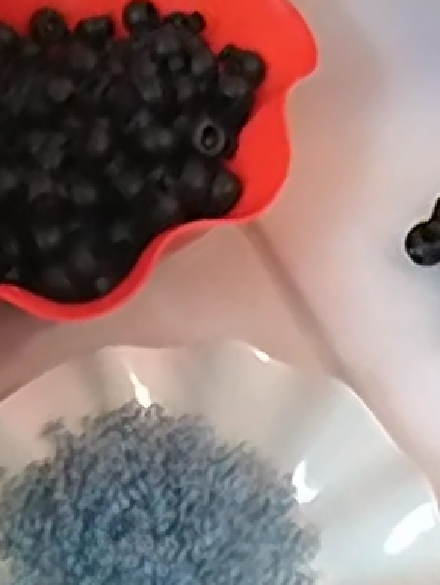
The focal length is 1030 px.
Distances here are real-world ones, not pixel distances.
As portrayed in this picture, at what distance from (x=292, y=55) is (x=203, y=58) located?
0.04 meters

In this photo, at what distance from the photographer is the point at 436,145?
1.589 feet

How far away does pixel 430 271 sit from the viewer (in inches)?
16.93

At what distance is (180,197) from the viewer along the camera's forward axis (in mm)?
398

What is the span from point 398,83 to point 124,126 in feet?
0.48

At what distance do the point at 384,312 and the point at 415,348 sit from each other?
0.070 feet

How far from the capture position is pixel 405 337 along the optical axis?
1.349 ft

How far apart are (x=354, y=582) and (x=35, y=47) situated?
0.988 ft

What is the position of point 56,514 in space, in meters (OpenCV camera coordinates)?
(-0.058, 0.079, 0.358)

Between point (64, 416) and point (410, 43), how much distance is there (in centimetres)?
25.5

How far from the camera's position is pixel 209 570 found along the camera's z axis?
353mm

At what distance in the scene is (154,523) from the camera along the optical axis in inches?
14.06

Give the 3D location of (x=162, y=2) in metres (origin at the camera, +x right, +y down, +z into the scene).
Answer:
(-0.028, -0.137, 0.502)

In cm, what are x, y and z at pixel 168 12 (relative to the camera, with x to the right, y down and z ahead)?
(-2.5, -13.2, 50.1)

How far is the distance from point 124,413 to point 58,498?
4.4 centimetres

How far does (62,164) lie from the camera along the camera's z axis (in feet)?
1.37

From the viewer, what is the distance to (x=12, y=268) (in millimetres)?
410

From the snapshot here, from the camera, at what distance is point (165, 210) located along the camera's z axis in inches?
15.61
